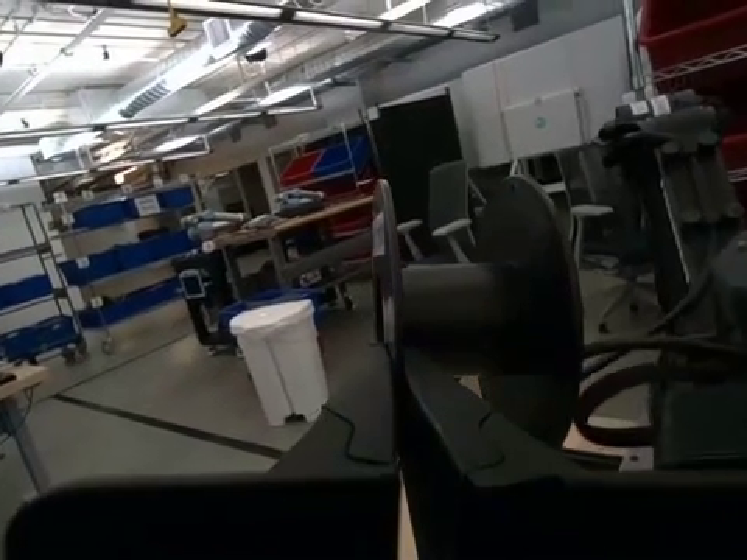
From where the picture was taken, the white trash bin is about 8 ft away.
